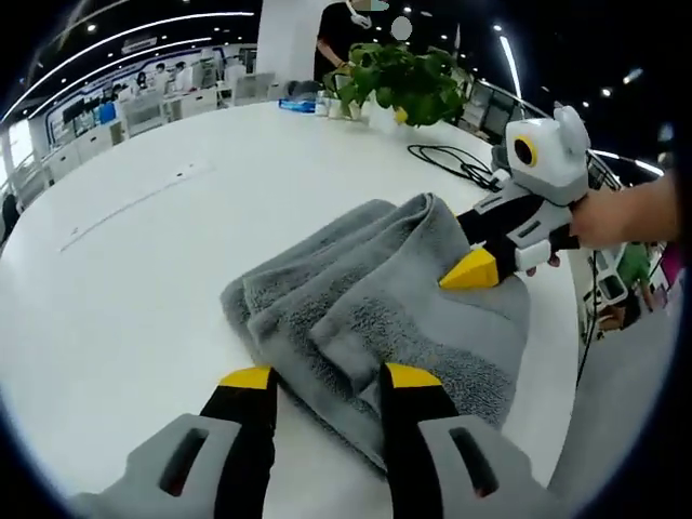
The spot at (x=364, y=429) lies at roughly 9.6 cm from the camera.
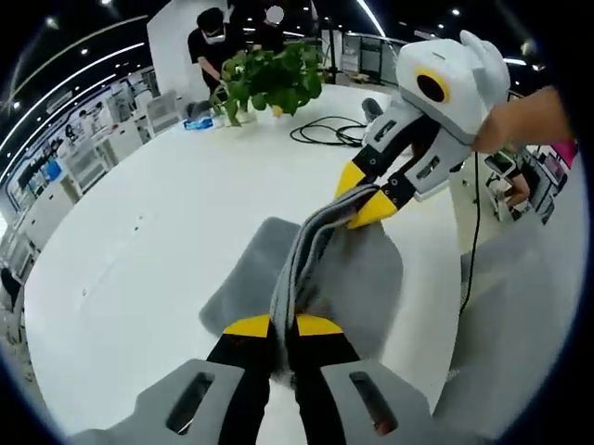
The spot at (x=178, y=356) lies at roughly 17.6 cm from the camera.
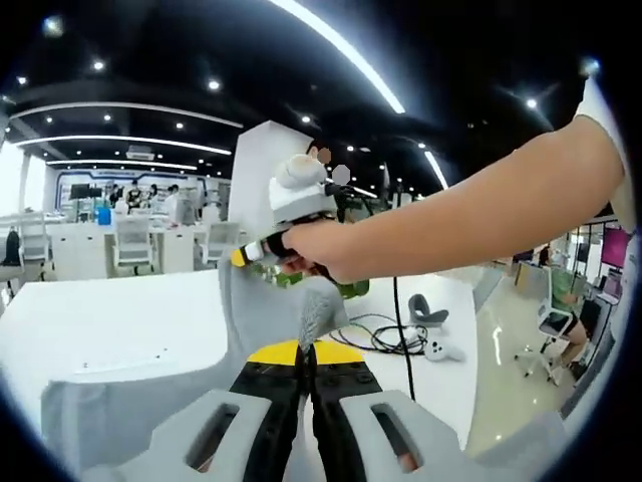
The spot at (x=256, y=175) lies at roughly 336.0 cm from the camera.
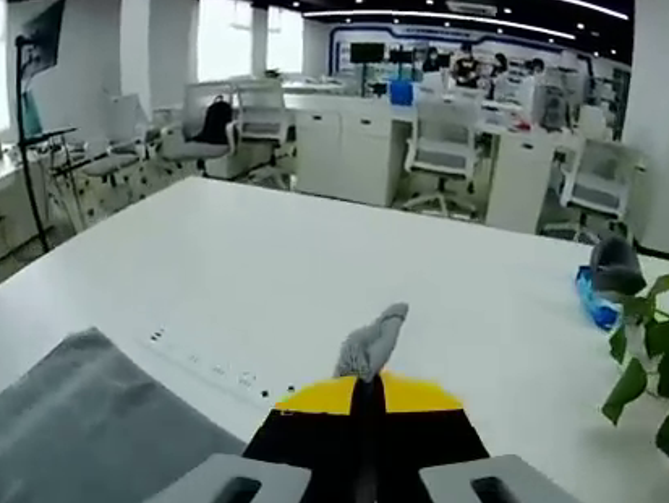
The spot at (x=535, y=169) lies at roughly 204.9 cm from the camera.
